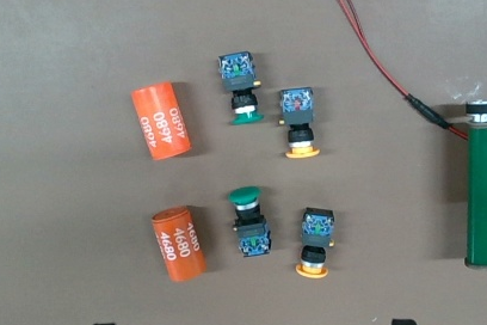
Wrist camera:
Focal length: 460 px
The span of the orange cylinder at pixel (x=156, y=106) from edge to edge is 4.6 cm.
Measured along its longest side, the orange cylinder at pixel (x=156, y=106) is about 7.9 cm.
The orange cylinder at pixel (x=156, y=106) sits 50.5 cm from the camera.
